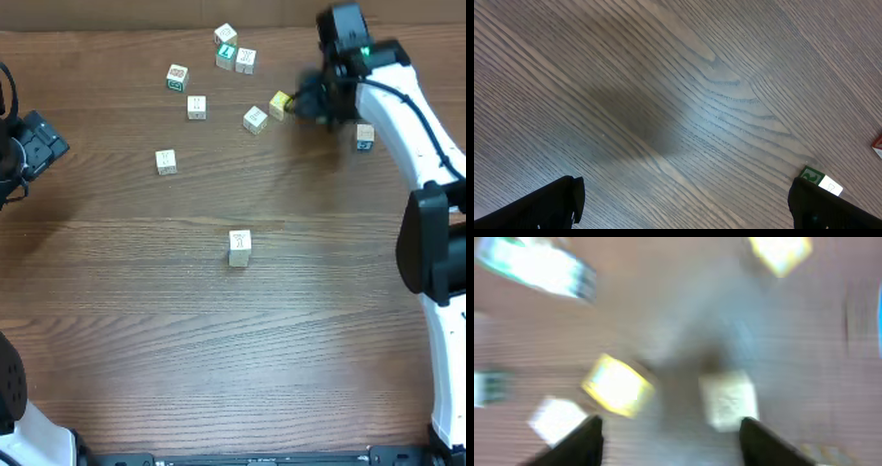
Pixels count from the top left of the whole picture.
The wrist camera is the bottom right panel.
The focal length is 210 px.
L/R of the yellow cube at x=618, y=385 w.r.t. gripper: left
the yellow cube at x=618, y=385 ahead of fingertips along the gripper's pointing direction: 5.0 centimeters
fingertips to the cream cube at x=728, y=399: 5.2 centimeters
